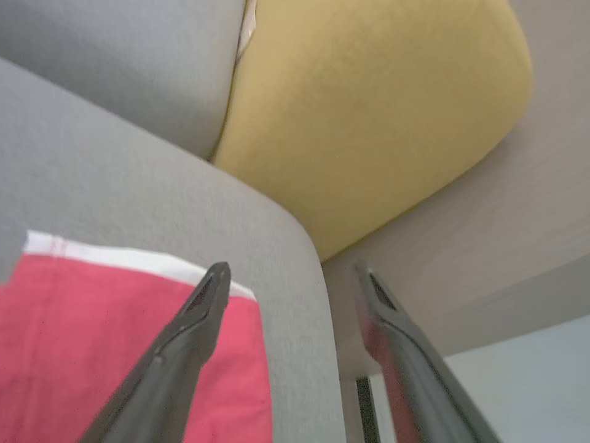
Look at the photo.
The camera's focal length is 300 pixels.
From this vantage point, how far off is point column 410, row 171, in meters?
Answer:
0.46 meters
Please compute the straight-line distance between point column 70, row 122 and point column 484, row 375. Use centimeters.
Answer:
76 centimeters
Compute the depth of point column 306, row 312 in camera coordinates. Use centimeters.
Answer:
31 centimeters
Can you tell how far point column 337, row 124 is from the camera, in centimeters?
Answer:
40 centimeters
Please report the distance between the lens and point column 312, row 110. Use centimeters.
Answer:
39 centimeters
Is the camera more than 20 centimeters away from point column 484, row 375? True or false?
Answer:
True
